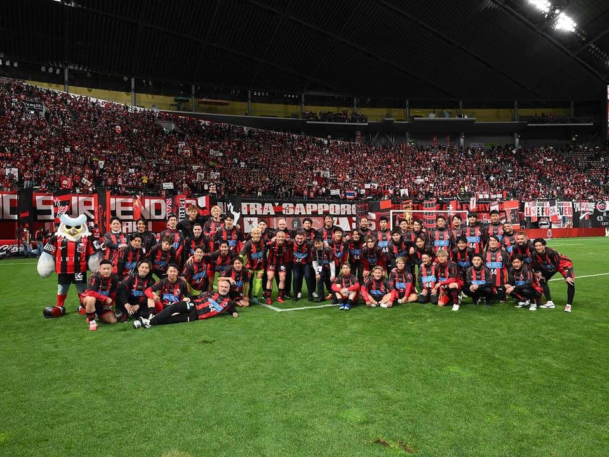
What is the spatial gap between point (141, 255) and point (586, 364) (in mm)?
8017

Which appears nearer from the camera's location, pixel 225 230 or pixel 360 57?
pixel 225 230

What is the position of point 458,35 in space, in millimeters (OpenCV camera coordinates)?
(15071, -18774, 39317)

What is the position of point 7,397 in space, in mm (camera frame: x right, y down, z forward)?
(-3031, 1724, 4157)

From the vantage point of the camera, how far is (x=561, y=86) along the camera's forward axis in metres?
47.5

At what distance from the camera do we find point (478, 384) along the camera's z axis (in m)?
4.42

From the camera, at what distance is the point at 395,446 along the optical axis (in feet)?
10.5

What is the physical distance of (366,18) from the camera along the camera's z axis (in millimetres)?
36541

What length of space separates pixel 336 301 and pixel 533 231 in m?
28.5

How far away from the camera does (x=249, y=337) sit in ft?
20.9

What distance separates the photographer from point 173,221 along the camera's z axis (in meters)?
9.29

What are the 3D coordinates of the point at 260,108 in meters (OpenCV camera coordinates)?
(-4.73, -12.78, 43.15)

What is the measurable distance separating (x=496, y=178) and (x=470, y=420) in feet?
145

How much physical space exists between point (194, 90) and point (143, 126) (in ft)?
30.4

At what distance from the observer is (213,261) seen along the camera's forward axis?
911cm

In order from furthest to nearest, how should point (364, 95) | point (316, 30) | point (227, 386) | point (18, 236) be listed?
1. point (364, 95)
2. point (316, 30)
3. point (18, 236)
4. point (227, 386)

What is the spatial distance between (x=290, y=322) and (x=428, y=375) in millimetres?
3176

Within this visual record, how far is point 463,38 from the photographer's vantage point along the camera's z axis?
130 ft

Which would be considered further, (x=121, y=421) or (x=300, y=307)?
(x=300, y=307)

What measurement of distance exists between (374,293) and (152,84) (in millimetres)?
37321

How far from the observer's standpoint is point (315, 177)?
118 ft

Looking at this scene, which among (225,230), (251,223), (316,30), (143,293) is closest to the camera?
(143,293)

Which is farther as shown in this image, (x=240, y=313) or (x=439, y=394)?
(x=240, y=313)
